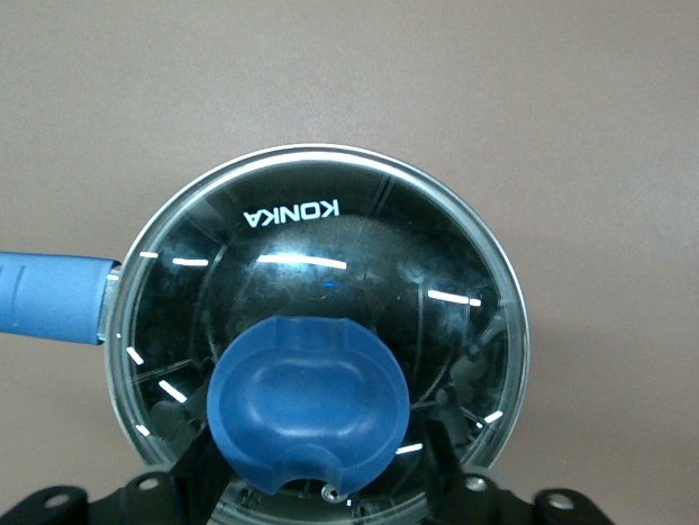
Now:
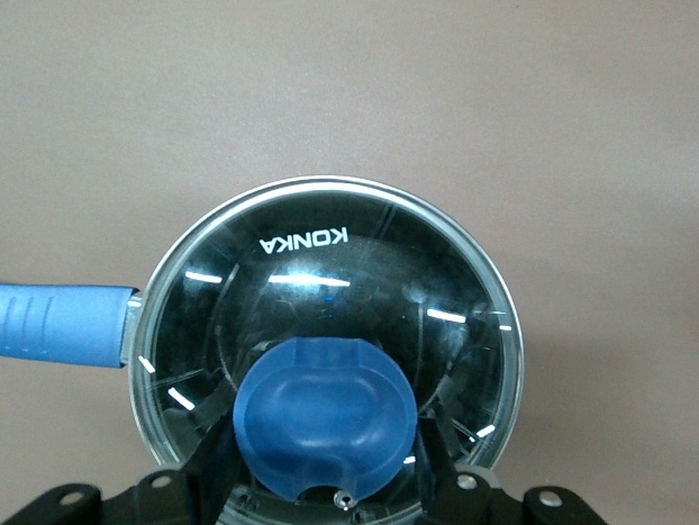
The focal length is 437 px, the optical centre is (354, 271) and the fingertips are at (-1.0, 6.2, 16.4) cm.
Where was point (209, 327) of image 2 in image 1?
[196, 313]
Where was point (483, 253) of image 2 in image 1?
[488, 230]
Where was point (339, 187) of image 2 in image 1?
[332, 156]
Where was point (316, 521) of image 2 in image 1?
[318, 515]
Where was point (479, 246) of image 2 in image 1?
[483, 223]
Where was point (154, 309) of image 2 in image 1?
[133, 286]
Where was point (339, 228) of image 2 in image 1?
[330, 201]
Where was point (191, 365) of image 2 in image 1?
[171, 348]
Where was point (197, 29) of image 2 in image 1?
out of view
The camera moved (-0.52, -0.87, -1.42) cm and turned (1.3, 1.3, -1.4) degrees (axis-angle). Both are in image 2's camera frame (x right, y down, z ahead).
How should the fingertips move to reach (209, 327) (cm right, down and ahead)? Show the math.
Match in image 1: (196, 313)
Lens distortion: small
Without the rotation = (196, 313) rotated by (-1.3, -1.3, 1.4) degrees = (183, 319)
Parallax in x = 183 - 209 = -26 px
Pixels from centre = 183 - 354 = -171 px
Depth = (focal length * move right - pixels from centre * move ahead) / parallax = (437 * (-0.52) - (-171) * (-1.42)) / (-26) = (-227.24 - 242.82) / (-26) = -470.06 / (-26) = 18.1 cm
Right of the camera = (x - centre x) * depth / focal length = (209 - 354) * 18.1 / 437 = -6.0 cm
Down from the camera = (y - centre y) * depth / focal length = (327 - 271) * 18.1 / 437 = 2.3 cm
Offset = (right, down, depth) - fingertips = (-6.0, 2.3, 18.1) - (-1.0, 6.2, 16.4) = (-5.0, -3.9, 1.7) cm
Between the fingers? no
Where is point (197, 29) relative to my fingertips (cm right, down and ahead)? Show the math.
Match in image 1: out of view, so can't triangulate
Estimated depth ≈ 25.9 cm
Right of the camera ≈ -9.4 cm
Down from the camera ≈ -14.5 cm
Offset = (right, down, depth) - fingertips = (-9.4, -14.5, 25.9) - (-1.0, 6.2, 16.4) = (-8.4, -20.7, 9.5) cm
Between the fingers? no
